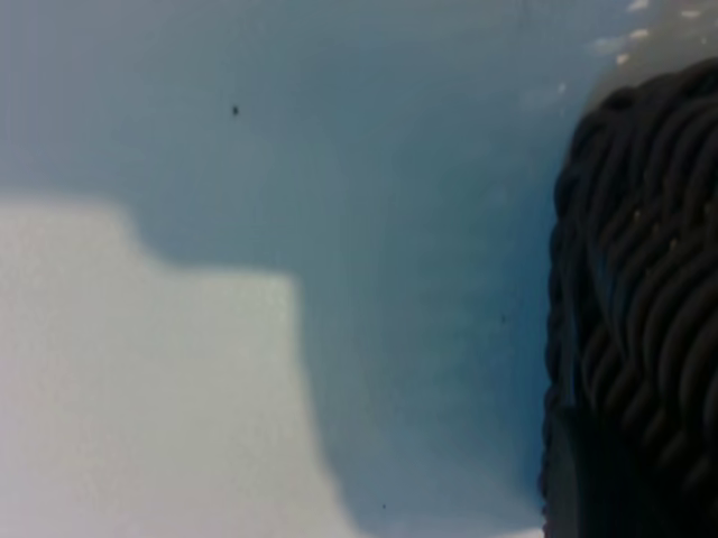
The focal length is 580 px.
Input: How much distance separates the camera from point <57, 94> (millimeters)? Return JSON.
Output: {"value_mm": 159}
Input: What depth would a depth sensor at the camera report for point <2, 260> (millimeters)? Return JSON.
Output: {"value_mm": 173}
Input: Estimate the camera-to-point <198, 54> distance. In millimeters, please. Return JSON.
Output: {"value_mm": 161}
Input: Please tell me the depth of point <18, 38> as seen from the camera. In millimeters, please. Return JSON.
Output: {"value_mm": 151}
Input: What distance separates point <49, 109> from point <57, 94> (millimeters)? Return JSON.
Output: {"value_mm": 5}
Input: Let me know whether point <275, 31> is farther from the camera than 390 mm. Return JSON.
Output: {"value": false}
